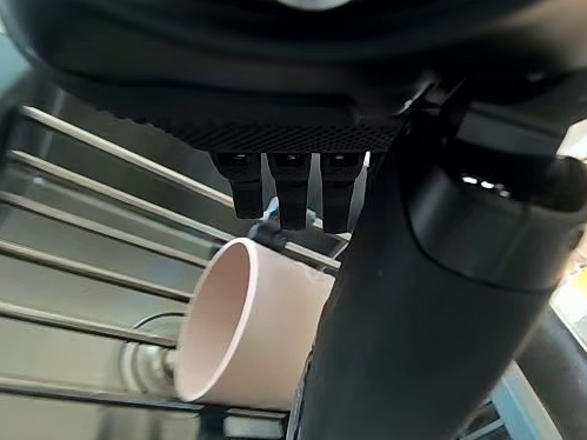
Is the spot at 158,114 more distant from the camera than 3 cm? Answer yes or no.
Yes.

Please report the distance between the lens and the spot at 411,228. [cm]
Roughly 5.9 cm.

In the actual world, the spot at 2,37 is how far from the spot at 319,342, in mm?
Roughly 231 mm.

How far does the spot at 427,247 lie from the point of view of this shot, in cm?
Approximately 5.7 cm.

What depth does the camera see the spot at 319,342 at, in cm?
Around 9.0 cm.

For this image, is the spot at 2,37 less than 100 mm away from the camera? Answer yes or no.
No.

